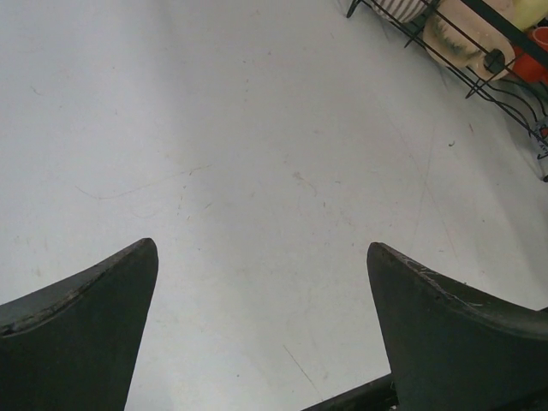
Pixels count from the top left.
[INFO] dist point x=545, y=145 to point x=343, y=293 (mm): 346
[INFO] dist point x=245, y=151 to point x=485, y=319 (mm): 428
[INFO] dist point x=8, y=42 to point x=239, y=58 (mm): 305
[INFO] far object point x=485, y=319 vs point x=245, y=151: point x=245, y=151
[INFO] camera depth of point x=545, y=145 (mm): 508
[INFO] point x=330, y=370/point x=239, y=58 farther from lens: point x=239, y=58
